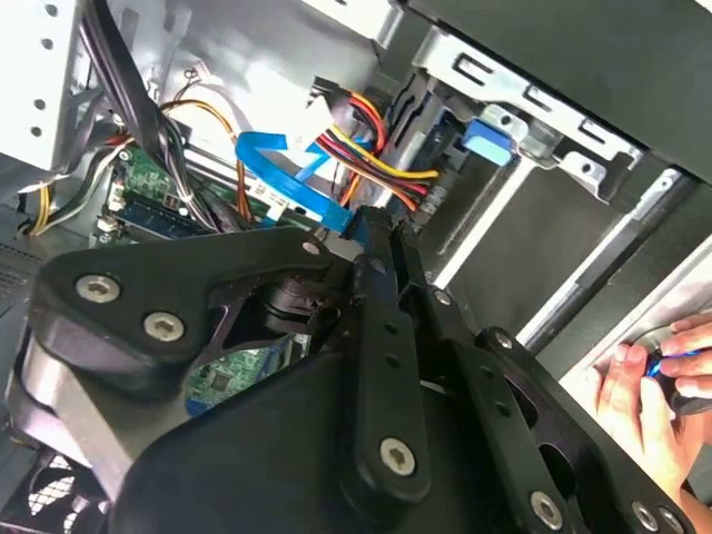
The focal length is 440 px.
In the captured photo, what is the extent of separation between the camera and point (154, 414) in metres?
0.07

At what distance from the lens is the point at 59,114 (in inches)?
5.79

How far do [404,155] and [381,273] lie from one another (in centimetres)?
6.5

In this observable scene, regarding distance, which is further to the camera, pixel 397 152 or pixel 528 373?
pixel 397 152

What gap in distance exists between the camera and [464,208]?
171mm

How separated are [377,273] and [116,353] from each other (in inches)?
2.77

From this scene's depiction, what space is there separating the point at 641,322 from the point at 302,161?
12.95 inches

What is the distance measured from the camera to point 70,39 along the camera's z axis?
13.6 cm

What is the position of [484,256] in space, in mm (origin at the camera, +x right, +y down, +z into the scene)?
(85, -6, 287)

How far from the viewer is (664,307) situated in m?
0.38

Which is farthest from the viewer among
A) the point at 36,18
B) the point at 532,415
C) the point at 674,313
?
the point at 674,313

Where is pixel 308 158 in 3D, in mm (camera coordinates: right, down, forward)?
(-32, -75, 313)

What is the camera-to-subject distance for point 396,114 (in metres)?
0.22

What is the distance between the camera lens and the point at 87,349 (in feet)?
0.21

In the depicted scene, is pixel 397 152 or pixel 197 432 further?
pixel 397 152

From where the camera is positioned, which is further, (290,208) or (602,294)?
(290,208)

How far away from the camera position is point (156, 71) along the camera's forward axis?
0.763 feet

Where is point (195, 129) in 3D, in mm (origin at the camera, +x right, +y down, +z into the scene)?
(-109, -93, 302)

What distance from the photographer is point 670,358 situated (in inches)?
14.53

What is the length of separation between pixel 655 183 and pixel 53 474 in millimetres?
415

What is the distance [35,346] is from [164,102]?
0.26 m

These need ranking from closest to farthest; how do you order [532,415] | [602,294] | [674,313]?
1. [532,415]
2. [602,294]
3. [674,313]

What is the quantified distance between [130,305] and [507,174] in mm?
138
